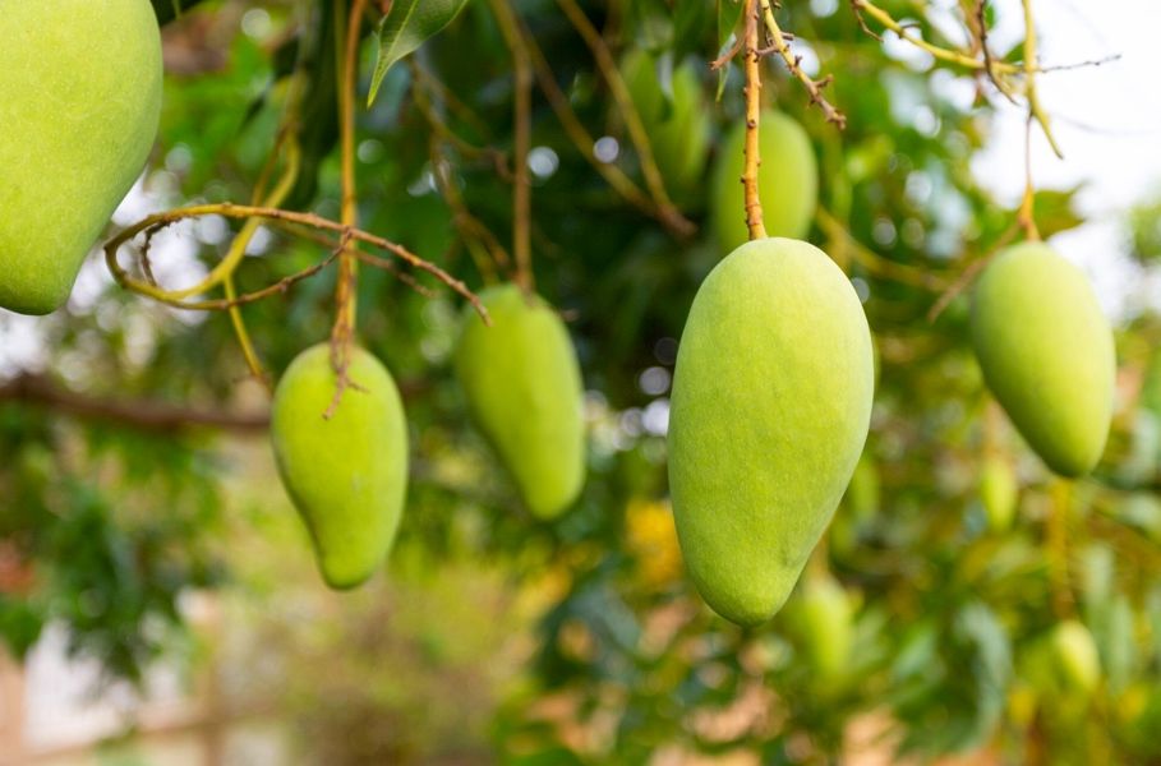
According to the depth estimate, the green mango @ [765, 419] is 538 millimetres from the camera.
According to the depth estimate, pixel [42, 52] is 537 millimetres from the camera.
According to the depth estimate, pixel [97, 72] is 544 millimetres from the camera.
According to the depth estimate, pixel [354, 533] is 652 millimetres from the camera.
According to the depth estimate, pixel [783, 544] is 543 millimetres from the camera.
